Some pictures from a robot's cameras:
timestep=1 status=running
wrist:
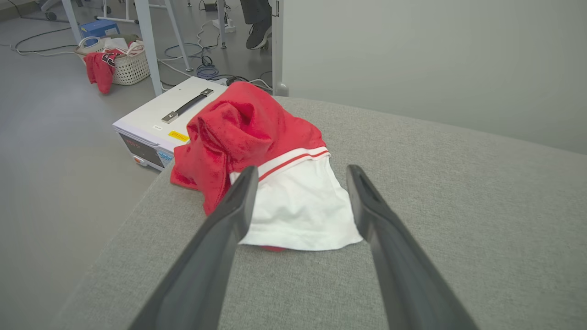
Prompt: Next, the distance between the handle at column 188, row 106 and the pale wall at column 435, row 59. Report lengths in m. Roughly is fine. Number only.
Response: 0.69

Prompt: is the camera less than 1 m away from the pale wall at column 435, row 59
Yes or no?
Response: yes

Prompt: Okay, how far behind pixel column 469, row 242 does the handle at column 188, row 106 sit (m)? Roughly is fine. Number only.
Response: 0.48

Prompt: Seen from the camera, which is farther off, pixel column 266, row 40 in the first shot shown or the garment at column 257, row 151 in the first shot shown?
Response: pixel column 266, row 40 in the first shot shown

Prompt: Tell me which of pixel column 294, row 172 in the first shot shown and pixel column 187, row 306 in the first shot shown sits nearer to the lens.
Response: pixel column 187, row 306 in the first shot shown

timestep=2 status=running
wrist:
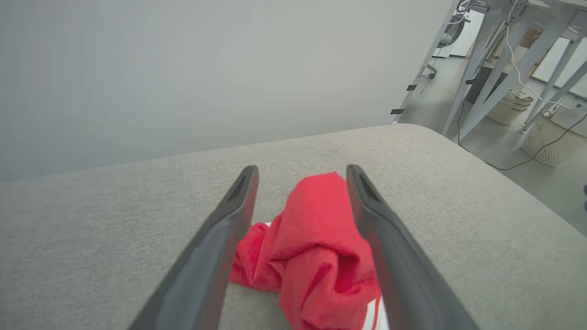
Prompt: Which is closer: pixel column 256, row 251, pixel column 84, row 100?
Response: pixel column 256, row 251

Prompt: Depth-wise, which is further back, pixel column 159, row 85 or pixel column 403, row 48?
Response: pixel column 403, row 48

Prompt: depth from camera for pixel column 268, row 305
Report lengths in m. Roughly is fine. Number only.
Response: 0.20

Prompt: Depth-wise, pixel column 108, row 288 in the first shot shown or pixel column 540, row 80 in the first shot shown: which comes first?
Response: pixel column 108, row 288 in the first shot shown

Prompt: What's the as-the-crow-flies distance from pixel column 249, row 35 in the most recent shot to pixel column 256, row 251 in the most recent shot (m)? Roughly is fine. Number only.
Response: 0.42

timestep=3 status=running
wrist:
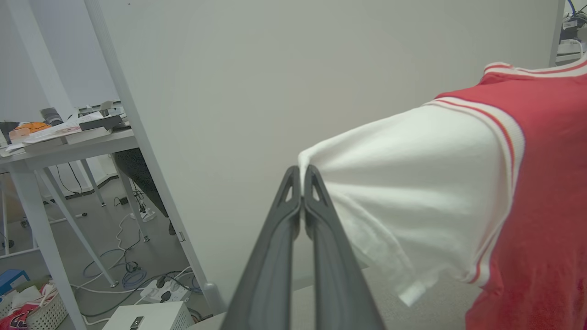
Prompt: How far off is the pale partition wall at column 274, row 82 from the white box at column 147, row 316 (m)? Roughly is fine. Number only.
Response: 0.87

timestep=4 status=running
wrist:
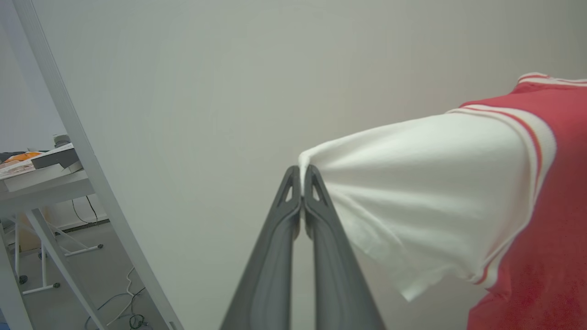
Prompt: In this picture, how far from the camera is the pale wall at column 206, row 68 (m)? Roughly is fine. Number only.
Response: 0.26

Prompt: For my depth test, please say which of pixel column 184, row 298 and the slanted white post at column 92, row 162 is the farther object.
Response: pixel column 184, row 298

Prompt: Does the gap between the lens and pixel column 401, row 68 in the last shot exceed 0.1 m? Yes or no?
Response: yes

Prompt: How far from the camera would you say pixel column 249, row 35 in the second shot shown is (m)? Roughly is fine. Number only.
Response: 0.45

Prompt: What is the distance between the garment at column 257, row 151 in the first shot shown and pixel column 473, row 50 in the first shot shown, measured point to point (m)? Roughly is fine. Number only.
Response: 0.56

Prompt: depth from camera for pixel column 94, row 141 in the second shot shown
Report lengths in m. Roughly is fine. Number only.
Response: 0.48

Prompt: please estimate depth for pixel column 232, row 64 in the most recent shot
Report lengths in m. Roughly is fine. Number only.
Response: 0.26

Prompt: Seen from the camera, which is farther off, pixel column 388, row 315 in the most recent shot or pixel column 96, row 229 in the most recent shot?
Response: pixel column 96, row 229 in the most recent shot

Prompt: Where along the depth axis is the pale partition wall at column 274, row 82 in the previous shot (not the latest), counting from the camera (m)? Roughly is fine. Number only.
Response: 0.52

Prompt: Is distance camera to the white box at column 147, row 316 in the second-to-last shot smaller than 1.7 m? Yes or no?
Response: yes

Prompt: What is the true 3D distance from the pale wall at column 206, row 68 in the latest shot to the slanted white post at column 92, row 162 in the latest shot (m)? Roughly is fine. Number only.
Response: 0.18

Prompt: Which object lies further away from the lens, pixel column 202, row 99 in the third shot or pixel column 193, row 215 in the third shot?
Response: pixel column 193, row 215 in the third shot

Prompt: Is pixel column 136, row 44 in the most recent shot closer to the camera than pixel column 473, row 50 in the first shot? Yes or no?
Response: yes

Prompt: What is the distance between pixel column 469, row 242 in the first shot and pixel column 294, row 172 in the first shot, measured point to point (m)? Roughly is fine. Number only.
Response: 0.20

